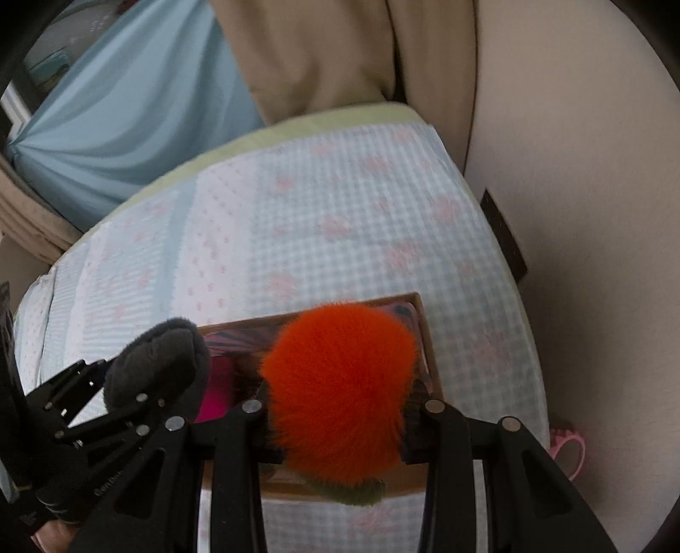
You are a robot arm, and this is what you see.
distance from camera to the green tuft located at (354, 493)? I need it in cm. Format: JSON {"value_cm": 7.2}
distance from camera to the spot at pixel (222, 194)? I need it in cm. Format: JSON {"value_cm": 46.9}
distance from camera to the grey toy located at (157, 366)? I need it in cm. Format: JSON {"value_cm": 11.4}
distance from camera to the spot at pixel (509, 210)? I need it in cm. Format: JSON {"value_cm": 47.1}
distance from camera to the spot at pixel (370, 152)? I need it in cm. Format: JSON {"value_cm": 42.7}
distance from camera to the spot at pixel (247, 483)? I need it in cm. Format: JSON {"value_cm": 4.7}
